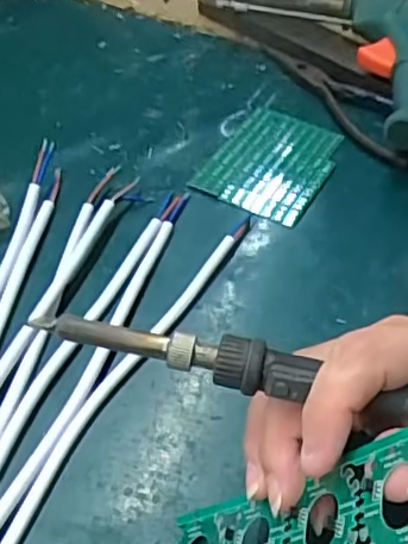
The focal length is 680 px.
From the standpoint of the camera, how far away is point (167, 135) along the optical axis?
17.81 inches

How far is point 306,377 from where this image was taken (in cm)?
22.2

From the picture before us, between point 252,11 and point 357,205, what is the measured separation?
0.177m

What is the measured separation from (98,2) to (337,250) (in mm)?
294

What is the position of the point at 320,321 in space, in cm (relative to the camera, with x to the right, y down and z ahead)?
(6.1, 2.6, 35.0)

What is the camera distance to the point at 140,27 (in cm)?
53.5

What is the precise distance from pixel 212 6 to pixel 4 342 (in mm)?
300

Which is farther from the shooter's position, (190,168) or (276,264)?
(190,168)

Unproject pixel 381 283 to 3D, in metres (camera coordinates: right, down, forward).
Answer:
(0.098, 0.007, 0.366)

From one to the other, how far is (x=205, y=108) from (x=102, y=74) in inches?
3.00

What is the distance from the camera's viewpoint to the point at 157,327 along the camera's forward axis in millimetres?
350

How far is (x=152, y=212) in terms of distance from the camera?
0.406m

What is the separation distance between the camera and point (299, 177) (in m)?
0.421

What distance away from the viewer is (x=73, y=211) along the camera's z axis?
1.351 ft

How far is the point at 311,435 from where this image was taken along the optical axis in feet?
0.688

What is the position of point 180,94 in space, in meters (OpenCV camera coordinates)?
(-0.014, -0.120, 0.487)

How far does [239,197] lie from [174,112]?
94 mm

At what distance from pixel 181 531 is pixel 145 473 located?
32mm

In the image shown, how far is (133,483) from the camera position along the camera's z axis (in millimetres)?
292
